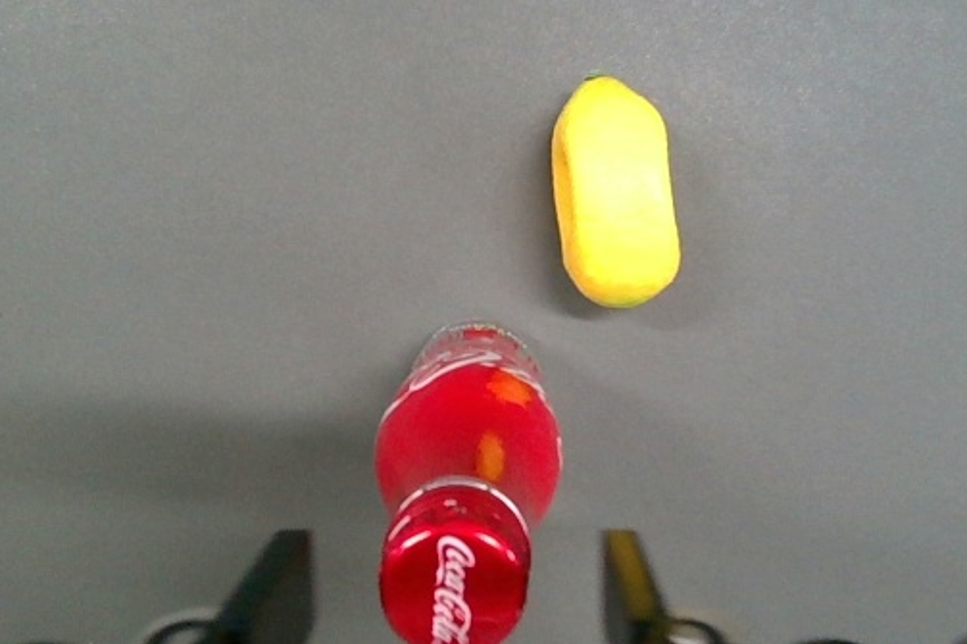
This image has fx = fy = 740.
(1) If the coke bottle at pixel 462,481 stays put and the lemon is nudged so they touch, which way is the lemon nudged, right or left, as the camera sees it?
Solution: left
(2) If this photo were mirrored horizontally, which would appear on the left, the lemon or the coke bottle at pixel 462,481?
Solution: the lemon
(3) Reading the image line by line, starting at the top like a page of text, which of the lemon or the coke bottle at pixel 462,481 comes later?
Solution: the coke bottle
